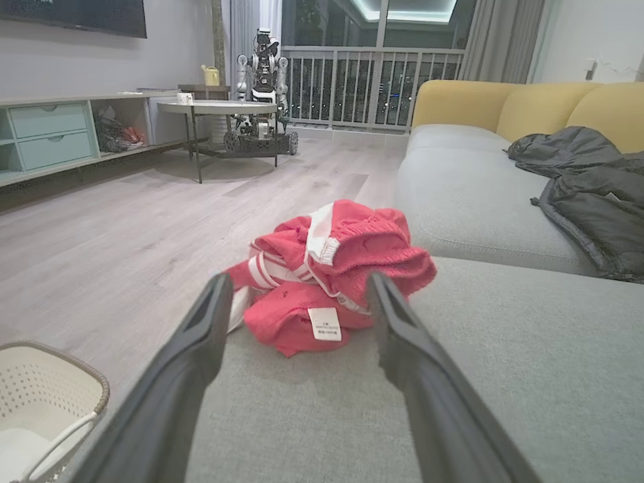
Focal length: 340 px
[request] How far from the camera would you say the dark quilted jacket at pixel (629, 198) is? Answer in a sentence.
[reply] The z-distance from the camera to the dark quilted jacket at pixel (629, 198) is 65.6 centimeters.
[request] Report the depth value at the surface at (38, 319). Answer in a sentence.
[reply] The distance between the lens and the surface at (38, 319) is 86.7 centimeters.
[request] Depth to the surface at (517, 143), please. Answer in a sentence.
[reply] The picture puts the surface at (517, 143) at a depth of 127.8 centimeters.
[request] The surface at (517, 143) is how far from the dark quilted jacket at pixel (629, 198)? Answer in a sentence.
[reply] The vector from the dark quilted jacket at pixel (629, 198) to the surface at (517, 143) has a length of 69.4 centimeters.
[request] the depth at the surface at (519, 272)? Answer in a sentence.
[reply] The camera sees the surface at (519, 272) at a depth of 48.7 centimeters.
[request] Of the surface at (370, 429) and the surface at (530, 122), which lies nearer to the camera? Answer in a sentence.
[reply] Of the surface at (370, 429) and the surface at (530, 122), the shallower in depth is the surface at (370, 429).
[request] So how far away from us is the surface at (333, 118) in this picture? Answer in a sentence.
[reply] The distance between the camera and the surface at (333, 118) comes out to 385.5 centimeters.
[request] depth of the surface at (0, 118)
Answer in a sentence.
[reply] Looking through the camera, the surface at (0, 118) is about 140.6 centimeters away.
